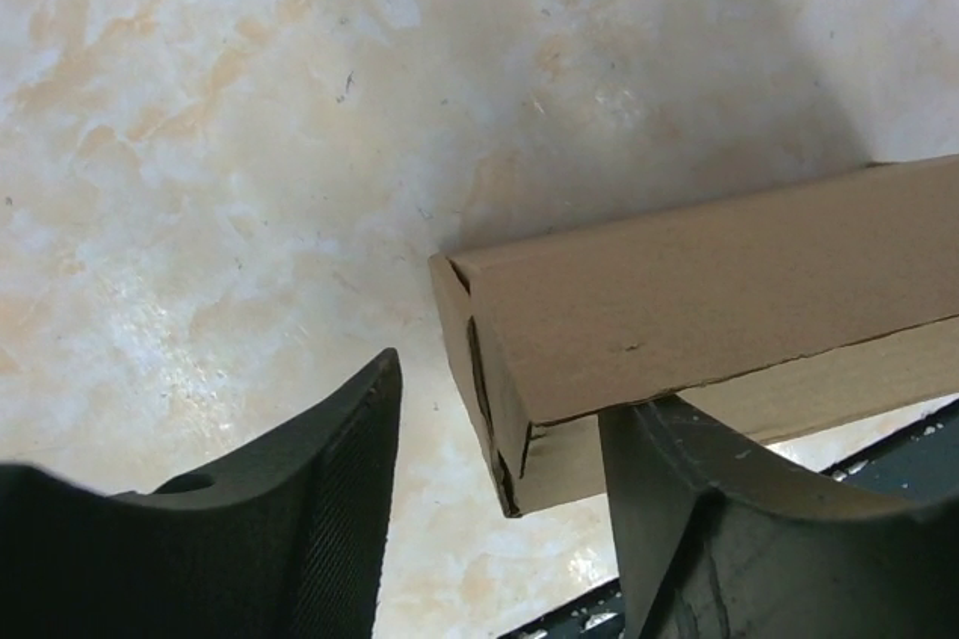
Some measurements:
How should I move, left or right, to get my gripper in line with the box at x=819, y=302?
From what I can see, right.
